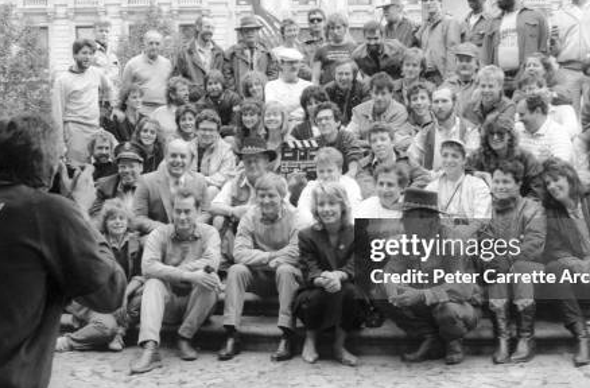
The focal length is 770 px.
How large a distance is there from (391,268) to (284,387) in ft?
4.35

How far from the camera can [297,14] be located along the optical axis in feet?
156

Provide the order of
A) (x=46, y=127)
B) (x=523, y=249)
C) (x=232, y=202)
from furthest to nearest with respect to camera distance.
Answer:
(x=232, y=202)
(x=523, y=249)
(x=46, y=127)

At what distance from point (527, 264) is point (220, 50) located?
611cm

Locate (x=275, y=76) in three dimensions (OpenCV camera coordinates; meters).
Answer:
(-0.28, -1.69, 10.91)

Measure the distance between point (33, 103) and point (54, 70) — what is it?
533cm

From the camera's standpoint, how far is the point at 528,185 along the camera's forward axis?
6.56m

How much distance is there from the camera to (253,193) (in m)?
7.52

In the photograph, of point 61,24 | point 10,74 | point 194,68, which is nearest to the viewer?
point 194,68

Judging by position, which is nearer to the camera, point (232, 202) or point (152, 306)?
point (152, 306)

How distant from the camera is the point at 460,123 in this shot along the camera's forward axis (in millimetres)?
7592

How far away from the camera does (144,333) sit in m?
6.00

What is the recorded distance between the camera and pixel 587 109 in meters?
8.07

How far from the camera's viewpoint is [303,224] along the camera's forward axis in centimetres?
679

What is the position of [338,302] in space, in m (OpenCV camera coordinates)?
(0.34, 0.85, 6.05)

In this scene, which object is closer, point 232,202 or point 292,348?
point 292,348

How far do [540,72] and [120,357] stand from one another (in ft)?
16.4

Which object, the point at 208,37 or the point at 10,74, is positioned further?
the point at 10,74

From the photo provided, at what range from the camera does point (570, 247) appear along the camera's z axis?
242 inches

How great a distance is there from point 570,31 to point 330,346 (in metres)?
5.33

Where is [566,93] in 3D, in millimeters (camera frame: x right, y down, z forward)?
(3054, -1130, 8652)

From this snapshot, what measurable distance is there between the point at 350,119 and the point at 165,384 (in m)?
4.79

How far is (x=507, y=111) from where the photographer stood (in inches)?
300
